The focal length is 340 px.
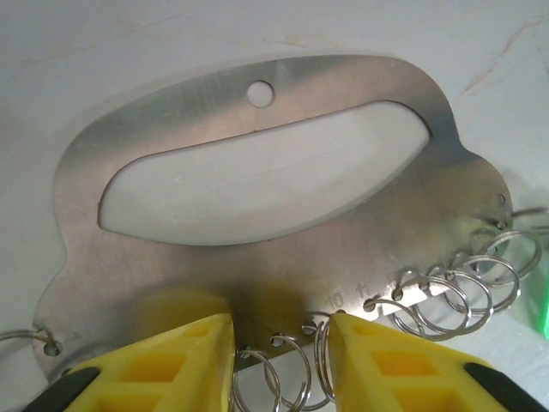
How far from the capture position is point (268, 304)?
0.101 meters

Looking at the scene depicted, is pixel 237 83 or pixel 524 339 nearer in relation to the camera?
pixel 237 83

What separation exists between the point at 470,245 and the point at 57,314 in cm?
12.9

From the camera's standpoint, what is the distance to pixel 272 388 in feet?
0.332

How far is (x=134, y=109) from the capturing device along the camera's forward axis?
0.300 ft

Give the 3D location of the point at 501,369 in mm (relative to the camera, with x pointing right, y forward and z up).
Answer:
(81, 120, -59)

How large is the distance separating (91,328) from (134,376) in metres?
0.033

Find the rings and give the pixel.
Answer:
[429,293]

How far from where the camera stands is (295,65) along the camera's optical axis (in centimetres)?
10.1

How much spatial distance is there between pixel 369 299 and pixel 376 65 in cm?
7.4

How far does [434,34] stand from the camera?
111mm

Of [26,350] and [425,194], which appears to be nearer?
[26,350]

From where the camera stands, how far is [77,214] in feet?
0.292

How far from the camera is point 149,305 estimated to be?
9.4cm

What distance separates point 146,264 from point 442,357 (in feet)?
0.247

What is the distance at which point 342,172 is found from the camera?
0.345 feet

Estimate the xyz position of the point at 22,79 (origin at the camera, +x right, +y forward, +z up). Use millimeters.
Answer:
(-65, 86, 32)

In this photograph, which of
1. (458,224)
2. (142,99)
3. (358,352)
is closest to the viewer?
(358,352)
